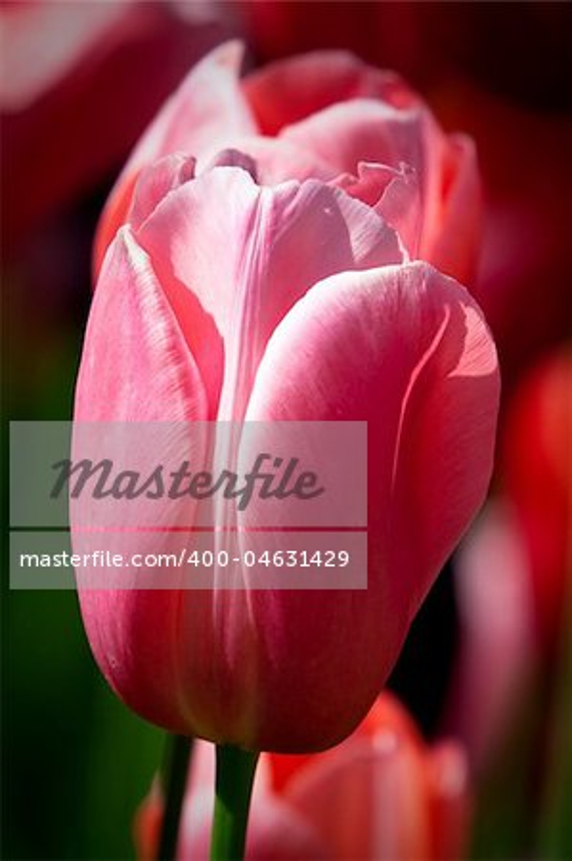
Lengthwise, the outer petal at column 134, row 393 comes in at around 2.1 in.
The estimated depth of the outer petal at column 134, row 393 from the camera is 11.1 in.
